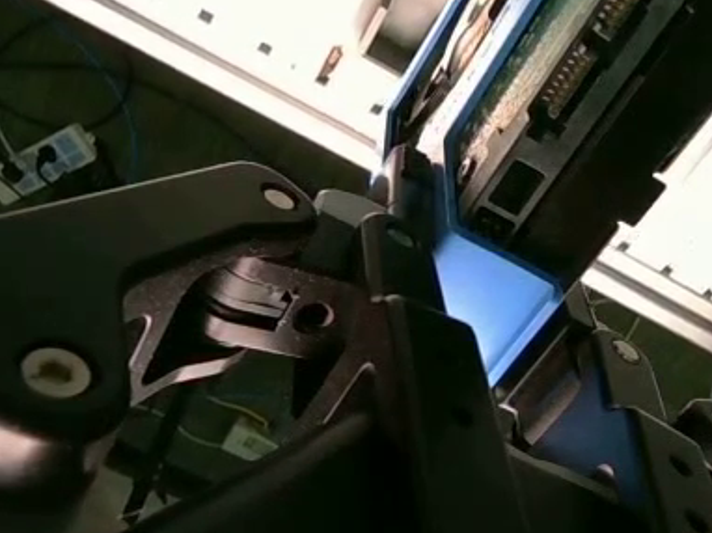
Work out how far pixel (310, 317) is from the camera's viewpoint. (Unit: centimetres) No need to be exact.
12
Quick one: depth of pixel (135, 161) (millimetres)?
1418
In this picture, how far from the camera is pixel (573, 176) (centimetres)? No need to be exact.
12
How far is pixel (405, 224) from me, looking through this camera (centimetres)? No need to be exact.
12
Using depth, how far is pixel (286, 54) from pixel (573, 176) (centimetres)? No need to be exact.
37
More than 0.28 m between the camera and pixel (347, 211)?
nope
